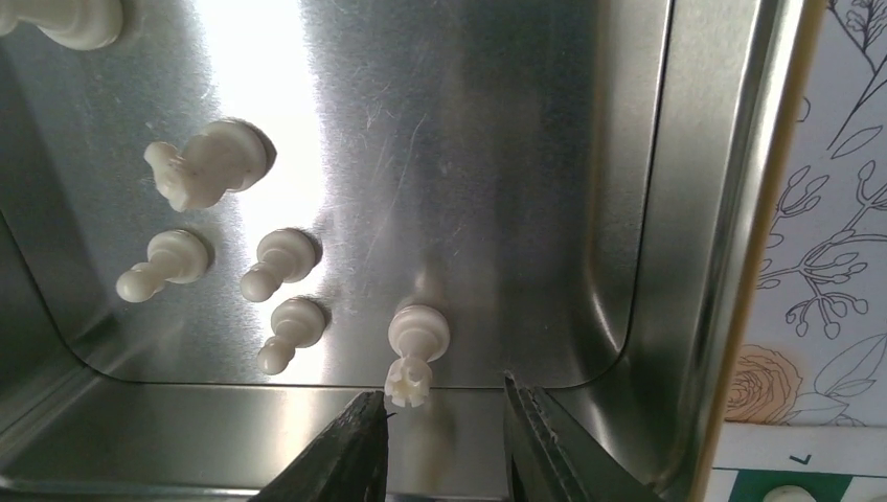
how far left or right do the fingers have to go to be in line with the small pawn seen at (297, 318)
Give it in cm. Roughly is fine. 5 cm to the left
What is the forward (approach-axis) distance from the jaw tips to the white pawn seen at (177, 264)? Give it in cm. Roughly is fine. approx. 4 cm
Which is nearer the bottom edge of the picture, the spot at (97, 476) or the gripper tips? the spot at (97, 476)
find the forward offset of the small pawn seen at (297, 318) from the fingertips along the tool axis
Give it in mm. approx. 36 mm
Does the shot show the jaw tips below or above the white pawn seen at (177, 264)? below
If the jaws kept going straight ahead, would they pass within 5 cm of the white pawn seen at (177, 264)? no
